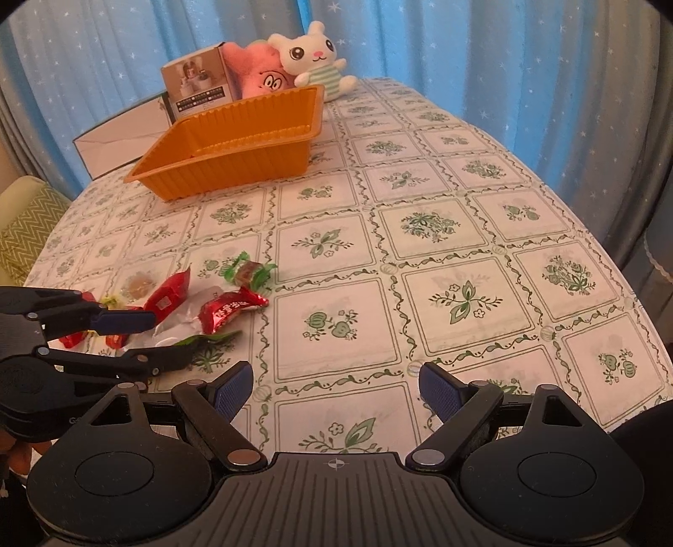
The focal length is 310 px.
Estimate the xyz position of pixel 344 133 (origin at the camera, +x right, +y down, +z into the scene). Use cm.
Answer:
(1.4, -24.0, 43.7)

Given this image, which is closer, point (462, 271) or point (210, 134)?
point (462, 271)

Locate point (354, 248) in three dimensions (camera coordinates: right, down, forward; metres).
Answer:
(0.016, -0.038, 0.273)

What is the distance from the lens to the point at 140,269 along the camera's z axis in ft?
1.02

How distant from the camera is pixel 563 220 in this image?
25.6 cm

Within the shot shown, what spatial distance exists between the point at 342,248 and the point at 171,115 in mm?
557

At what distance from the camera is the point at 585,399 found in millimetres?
150

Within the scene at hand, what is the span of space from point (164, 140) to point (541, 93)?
0.99 metres

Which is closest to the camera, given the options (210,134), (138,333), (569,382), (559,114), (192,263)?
(569,382)

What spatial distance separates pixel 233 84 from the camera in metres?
0.54

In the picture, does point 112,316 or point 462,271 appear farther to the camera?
point 462,271

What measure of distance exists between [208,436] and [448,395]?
8.0 centimetres

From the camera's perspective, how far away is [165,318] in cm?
23.4

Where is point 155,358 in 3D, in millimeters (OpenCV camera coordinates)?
(-114, 43, 173)

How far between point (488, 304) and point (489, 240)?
72 millimetres

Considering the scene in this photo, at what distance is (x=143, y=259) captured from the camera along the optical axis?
0.32 meters

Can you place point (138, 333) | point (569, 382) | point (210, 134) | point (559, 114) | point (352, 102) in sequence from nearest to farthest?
point (569, 382)
point (138, 333)
point (210, 134)
point (352, 102)
point (559, 114)

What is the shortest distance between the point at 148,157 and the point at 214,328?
33.6 cm

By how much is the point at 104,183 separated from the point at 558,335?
82.2 centimetres

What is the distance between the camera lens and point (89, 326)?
0.17 m

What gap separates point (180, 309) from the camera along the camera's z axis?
233 mm

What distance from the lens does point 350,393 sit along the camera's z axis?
7.49 inches
